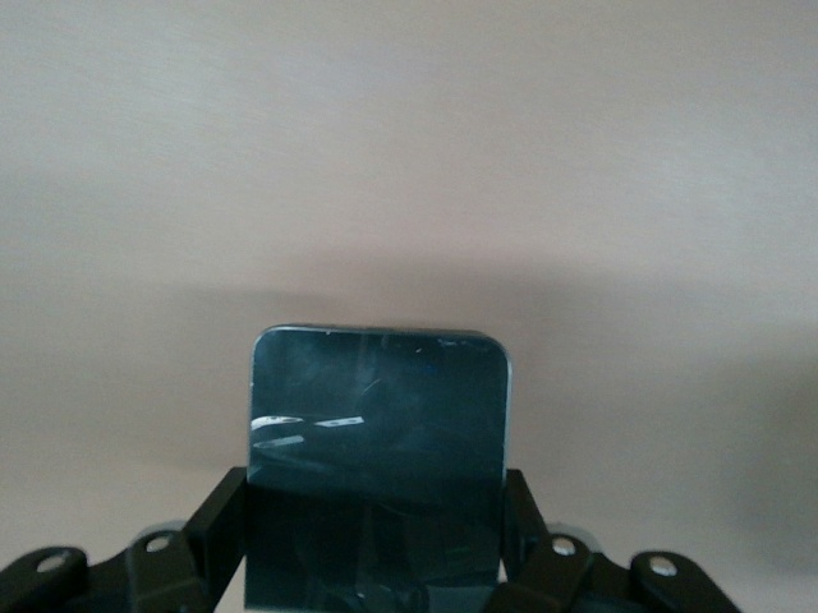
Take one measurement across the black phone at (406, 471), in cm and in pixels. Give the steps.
Physical span ≈ 7.4 cm
Edges: (248, 465), (504, 475)
Apparent span = √((504 - 248)² + (475 - 465)²) = 256 px
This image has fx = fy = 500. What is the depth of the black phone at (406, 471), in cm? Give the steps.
Depth = focal length × physical span / apparent span = 500 × 7.4 / 256 = 14.5 cm
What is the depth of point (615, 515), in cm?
25.4
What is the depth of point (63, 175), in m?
0.20
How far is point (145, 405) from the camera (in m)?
0.23
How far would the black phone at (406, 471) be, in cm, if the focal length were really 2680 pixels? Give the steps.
Depth = focal length × physical span / apparent span = 2680 × 7.4 / 256 = 77.5 cm
